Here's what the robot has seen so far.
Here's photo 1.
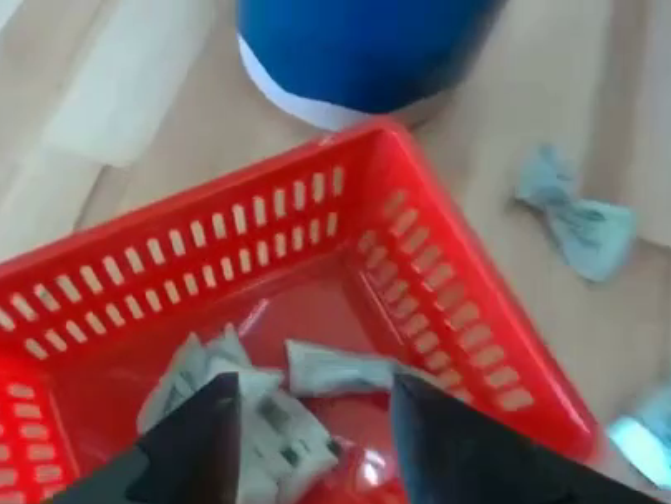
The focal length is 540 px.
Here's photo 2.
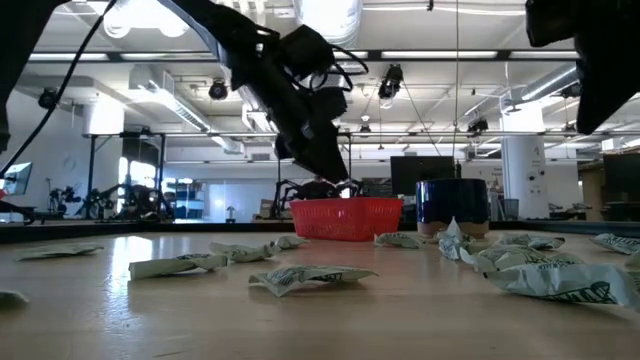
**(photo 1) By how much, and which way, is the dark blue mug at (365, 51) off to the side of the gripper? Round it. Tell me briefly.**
Just about 2 cm right.

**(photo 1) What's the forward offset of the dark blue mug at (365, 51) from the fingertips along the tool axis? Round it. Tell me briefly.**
10 cm more.

